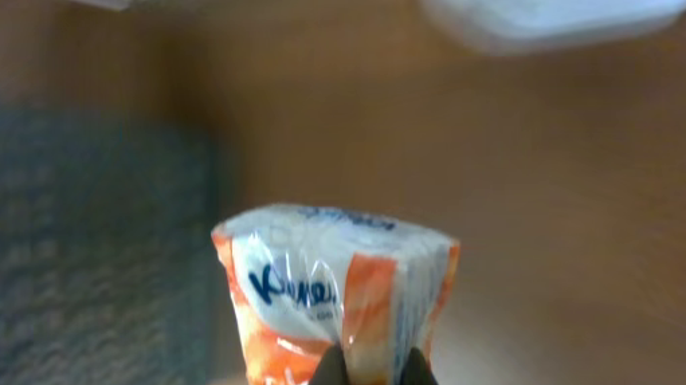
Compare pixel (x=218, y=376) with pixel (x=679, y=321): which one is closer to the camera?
pixel (x=679, y=321)
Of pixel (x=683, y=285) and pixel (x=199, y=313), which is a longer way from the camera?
pixel (x=199, y=313)
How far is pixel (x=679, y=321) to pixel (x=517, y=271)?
approx. 69 mm
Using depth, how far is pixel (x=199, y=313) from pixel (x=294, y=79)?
approx. 298 mm
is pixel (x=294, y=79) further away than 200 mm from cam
yes
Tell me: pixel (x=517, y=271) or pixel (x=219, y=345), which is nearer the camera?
pixel (x=517, y=271)
